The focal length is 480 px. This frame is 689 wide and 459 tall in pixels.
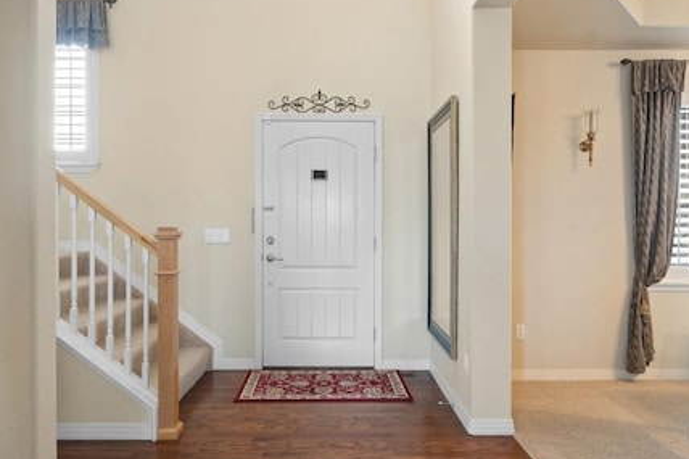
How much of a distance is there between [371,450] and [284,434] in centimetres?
54

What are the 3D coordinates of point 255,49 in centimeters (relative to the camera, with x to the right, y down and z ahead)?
(-77, -156, 418)

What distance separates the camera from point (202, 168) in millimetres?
4195

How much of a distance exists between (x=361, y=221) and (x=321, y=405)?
1.59 meters

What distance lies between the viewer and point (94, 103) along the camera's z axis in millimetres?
4177

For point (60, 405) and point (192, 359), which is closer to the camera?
point (60, 405)

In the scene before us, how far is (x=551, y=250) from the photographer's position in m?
3.95

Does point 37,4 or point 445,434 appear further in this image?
point 445,434

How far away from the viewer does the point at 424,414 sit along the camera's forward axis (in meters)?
3.19

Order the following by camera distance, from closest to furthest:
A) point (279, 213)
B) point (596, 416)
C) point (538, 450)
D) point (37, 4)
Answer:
point (37, 4) → point (538, 450) → point (596, 416) → point (279, 213)

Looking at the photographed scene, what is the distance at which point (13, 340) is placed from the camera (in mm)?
1468

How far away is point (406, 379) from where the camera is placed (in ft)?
12.9

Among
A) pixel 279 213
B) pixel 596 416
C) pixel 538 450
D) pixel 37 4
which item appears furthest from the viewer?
pixel 279 213

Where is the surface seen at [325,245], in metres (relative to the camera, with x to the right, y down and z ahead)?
(-0.16, 0.14, 4.21)

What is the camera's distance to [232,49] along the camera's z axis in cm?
418

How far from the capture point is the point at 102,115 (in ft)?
13.7

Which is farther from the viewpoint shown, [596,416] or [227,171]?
[227,171]

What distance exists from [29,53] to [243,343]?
308 cm

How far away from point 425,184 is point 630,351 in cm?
211

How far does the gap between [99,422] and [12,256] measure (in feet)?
5.79

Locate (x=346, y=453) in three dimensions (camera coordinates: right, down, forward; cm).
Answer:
(1, 122, 264)

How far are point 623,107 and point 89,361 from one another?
14.0 feet

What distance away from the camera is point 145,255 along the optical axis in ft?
9.49
